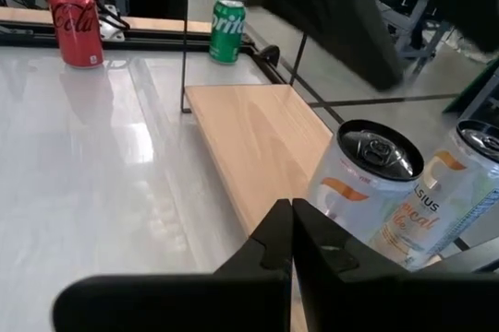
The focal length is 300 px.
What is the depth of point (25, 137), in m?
0.386
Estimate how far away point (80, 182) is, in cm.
35.5
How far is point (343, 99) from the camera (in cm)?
262.1
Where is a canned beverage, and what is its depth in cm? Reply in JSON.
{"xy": [482, 161], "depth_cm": 20.6}
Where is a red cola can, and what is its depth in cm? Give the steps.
Pixel: (76, 23)
Endpoints: (56, 36), (99, 29)
Apparent size = √((99 − 56)² + (36 − 29)²) = 44 px
True size ≈ 6.8 cm
Distance from the camera = focal length × true size ÷ apparent size = 300 × 6.8 ÷ 44 = 46.4 cm
